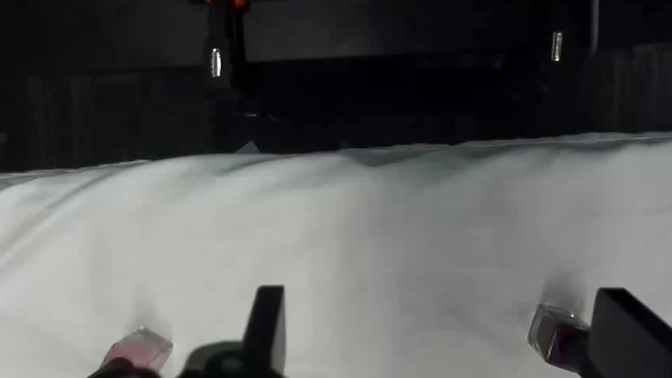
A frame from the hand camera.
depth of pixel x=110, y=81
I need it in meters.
1.334m
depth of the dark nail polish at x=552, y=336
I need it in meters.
0.338m
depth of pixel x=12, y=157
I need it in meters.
1.368m
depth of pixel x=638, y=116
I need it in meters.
1.166m
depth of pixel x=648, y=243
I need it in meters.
0.362m
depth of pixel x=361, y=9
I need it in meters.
0.416m
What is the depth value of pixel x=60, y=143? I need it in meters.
1.352m
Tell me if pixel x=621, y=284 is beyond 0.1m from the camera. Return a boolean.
True
